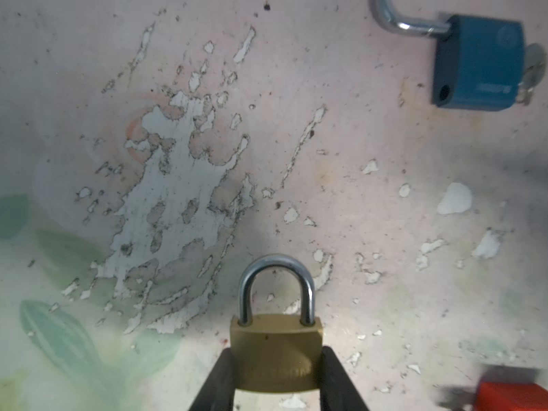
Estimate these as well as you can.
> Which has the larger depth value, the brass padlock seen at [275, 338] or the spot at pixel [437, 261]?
spot at pixel [437, 261]
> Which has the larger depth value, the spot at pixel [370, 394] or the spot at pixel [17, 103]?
spot at pixel [370, 394]
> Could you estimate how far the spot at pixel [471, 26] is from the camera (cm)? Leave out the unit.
11.1
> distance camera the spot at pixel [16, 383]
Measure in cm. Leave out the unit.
10.9
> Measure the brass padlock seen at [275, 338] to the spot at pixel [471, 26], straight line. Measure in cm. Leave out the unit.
15.3
